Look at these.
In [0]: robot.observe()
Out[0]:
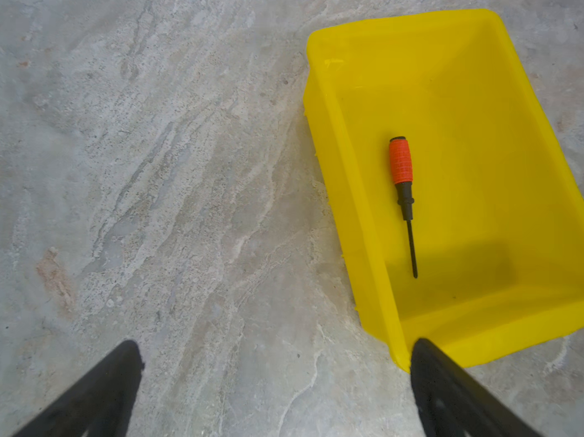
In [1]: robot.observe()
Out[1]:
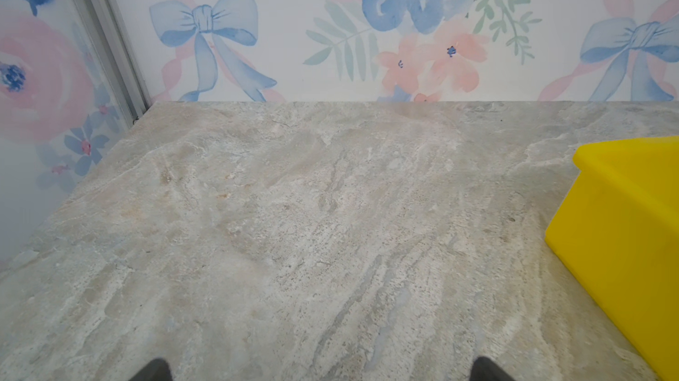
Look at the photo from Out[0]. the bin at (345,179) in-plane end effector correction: right 5.1 centimetres / up 0.5 centimetres
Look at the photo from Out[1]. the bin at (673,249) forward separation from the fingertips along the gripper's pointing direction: 6.6 centimetres
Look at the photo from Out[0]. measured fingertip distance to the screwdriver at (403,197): 20.9 centimetres
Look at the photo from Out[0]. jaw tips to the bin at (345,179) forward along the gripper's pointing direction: 12.0 centimetres
